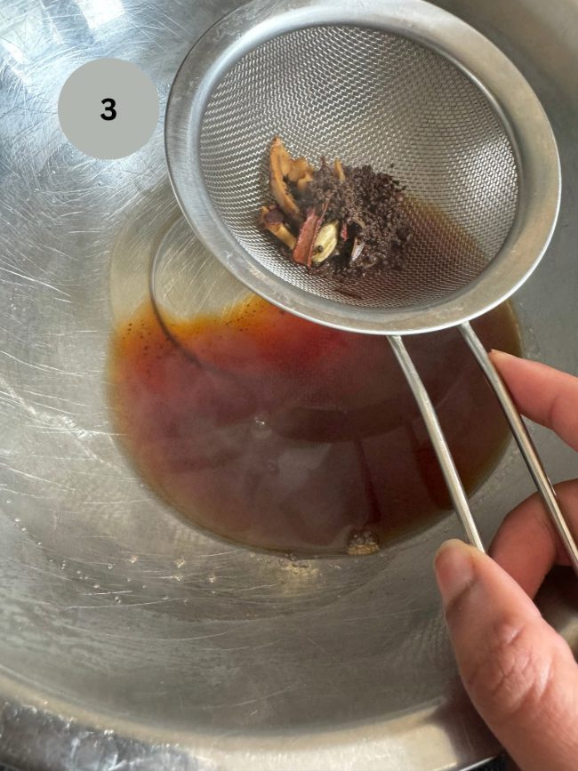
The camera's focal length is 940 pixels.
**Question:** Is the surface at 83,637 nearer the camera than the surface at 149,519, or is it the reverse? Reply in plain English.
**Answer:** Weighing the surface at 83,637 against the surface at 149,519 for camera distance, the nearer is the surface at 83,637.

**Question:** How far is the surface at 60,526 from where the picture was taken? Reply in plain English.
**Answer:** The camera sees the surface at 60,526 at a depth of 17.6 centimeters.

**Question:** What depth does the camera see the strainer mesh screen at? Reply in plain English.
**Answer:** The depth of the strainer mesh screen is 20.0 centimeters.

